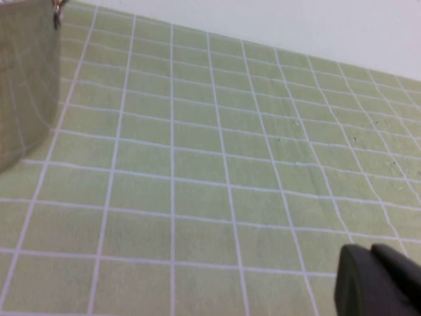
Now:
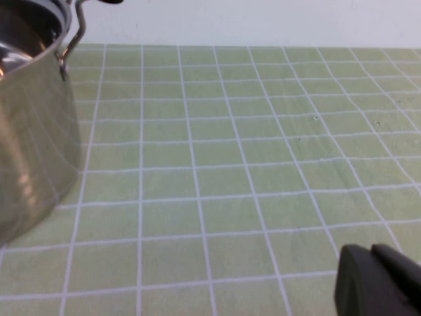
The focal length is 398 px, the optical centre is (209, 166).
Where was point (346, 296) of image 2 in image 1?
on the gripper
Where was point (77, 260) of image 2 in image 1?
[37, 218]
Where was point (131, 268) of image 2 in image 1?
[92, 236]
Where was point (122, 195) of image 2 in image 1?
[94, 161]
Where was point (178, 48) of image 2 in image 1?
[172, 26]
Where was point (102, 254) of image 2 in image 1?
[64, 217]
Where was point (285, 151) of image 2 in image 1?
[263, 148]
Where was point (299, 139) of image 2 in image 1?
[279, 139]
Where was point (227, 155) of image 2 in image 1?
[207, 142]
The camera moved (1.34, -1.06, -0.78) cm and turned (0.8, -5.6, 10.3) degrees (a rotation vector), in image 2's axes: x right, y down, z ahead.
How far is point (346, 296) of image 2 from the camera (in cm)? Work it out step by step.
Same point in image 1: it moves with the camera, so can't triangulate
Depth by eye: about 10.7 cm
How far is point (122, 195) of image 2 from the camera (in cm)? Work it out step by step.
Same point in image 1: (94, 161)
Lens distortion: small
With the camera's turn undone = (94, 161) rotated by (-0.8, 5.6, -10.3) degrees = (136, 183)
Disparity in x = 136 - 122 = 14 px
Pixels from centre = 136 - 209 = -73 px
Depth = (focal length * move right - pixels from centre * move ahead) / disparity = (398 * 1.34 - (-73) * (-0.78)) / 14 = (533.32 - 56.94) / 14 = 476.38 / 14 = 34.0 cm
